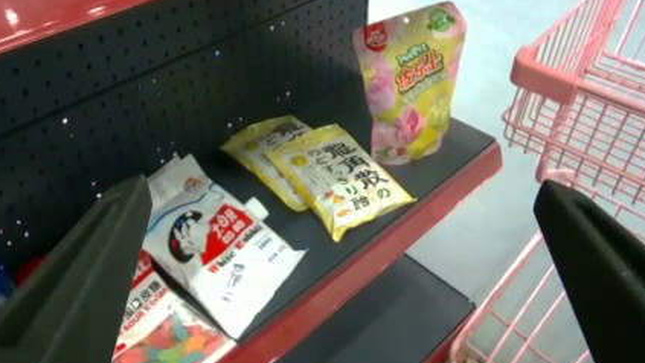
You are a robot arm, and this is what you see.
Determine whether pixel (211, 115) is positioned farther from the camera than pixel (159, 238). Write 1 for yes and 0 for no.
1
Pixel (58, 145) closer than pixel (490, 238)? Write 1 for yes and 0 for no.
1
how far is pixel (490, 238) from pixel (58, 145) in real life
Answer in inches. Digits only.
36.7
